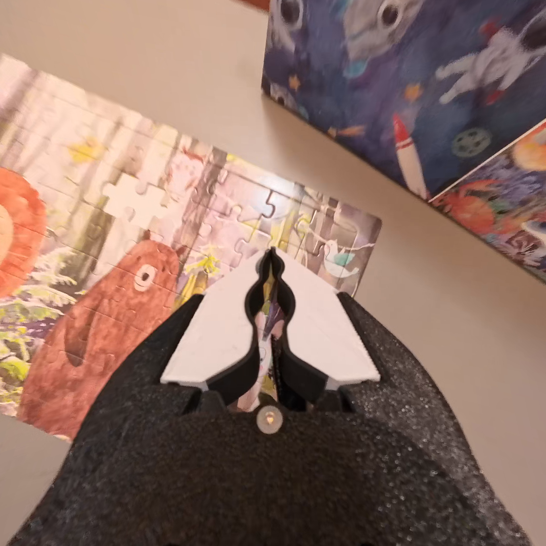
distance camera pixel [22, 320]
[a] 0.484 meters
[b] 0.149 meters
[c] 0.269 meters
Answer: b
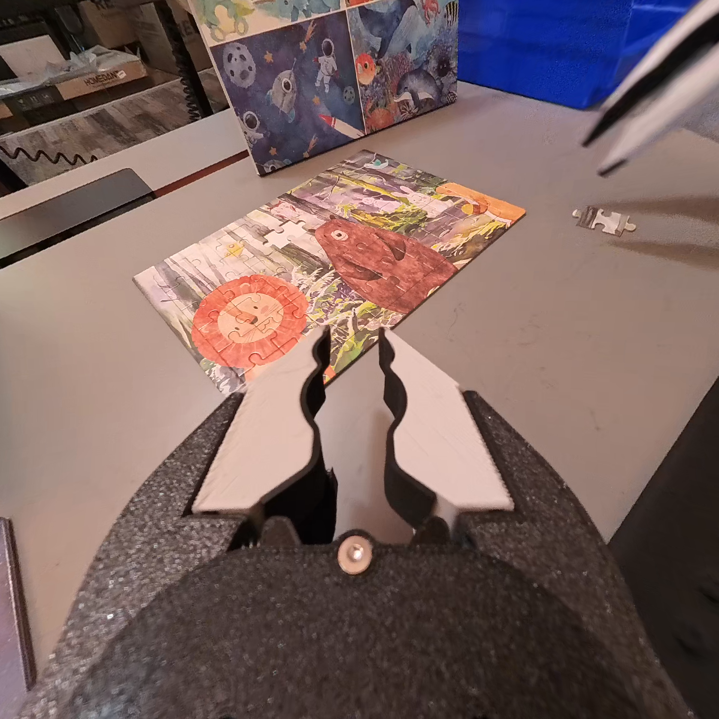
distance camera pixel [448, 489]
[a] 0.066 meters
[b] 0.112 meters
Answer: a
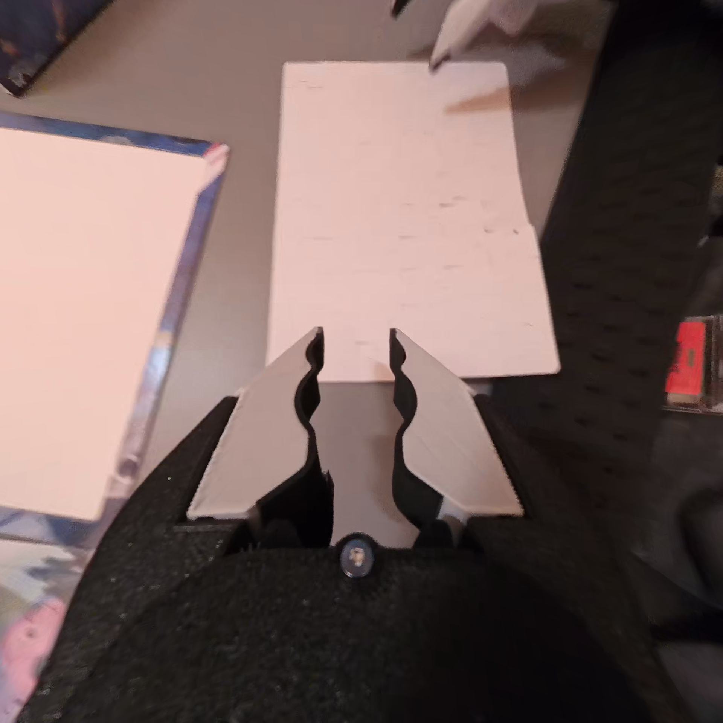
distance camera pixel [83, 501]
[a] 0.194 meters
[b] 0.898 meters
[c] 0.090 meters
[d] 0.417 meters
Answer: a
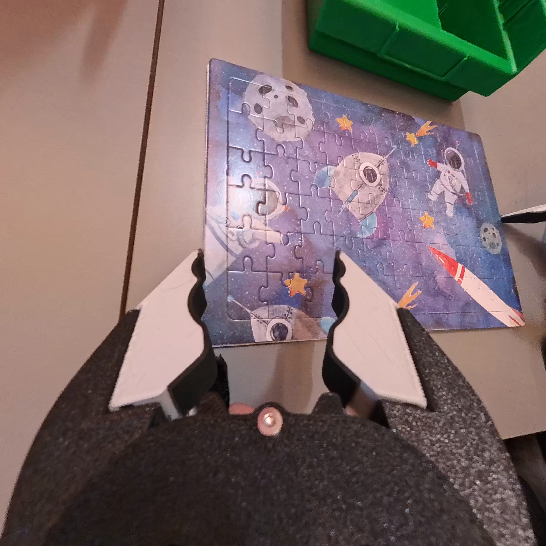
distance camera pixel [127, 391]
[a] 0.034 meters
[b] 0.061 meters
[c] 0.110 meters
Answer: b
